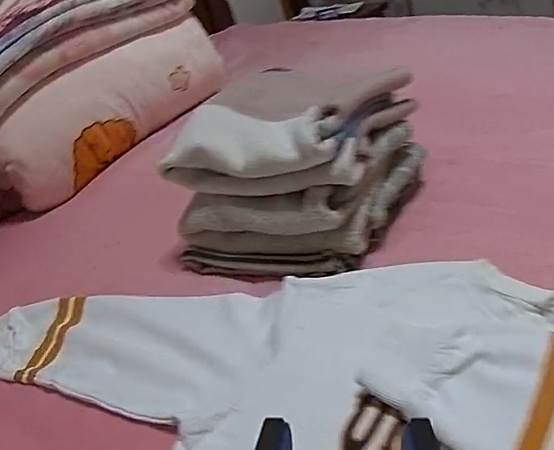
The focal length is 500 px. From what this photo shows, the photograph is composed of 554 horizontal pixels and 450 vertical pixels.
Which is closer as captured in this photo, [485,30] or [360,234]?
[360,234]

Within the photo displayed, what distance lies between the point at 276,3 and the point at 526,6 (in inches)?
50.67

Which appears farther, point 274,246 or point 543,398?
point 274,246

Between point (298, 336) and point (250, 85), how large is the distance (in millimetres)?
333

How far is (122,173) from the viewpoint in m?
0.96

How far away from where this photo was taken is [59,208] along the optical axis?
0.92 meters

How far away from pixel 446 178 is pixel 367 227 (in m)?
0.17

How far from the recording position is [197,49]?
1.15m

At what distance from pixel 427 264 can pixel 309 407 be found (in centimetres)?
18.4

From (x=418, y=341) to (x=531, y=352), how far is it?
95 mm

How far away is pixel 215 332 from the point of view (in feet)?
1.58

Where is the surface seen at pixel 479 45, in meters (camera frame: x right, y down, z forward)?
(0.494, -0.477, 1.129)

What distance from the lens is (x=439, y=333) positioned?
386 mm

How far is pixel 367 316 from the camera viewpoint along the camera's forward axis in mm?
429

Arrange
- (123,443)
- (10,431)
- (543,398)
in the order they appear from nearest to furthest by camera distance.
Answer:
(543,398) → (123,443) → (10,431)

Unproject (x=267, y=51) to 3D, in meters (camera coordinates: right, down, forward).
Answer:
(-0.044, -0.573, 1.563)

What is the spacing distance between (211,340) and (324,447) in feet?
0.57

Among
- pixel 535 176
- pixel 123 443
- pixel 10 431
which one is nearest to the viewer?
pixel 123 443

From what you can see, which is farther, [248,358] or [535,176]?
[535,176]

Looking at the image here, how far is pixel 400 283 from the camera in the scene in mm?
451

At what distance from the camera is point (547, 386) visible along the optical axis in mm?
312

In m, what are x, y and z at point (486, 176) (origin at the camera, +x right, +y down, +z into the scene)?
(0.265, -0.068, 0.592)

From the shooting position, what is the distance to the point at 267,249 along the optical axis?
54.8cm
